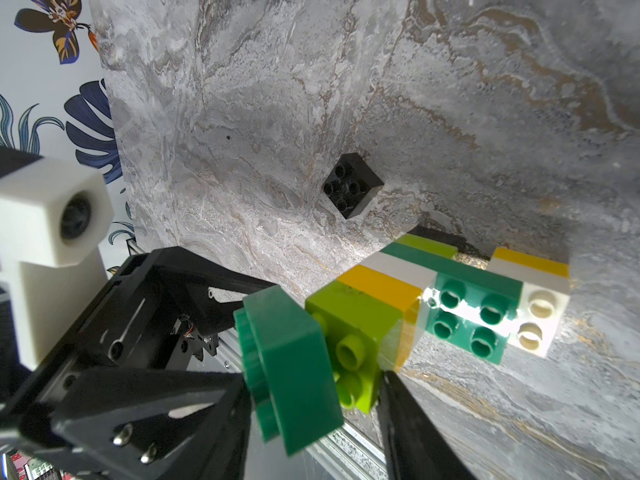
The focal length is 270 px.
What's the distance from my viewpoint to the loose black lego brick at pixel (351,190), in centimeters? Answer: approximately 19 cm
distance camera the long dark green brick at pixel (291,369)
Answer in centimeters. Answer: approximately 8 cm
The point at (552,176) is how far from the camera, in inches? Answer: approximately 5 in
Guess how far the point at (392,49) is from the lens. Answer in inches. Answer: approximately 7 in
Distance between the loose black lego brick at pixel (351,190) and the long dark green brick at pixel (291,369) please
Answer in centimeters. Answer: approximately 13 cm
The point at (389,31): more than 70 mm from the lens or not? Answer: yes
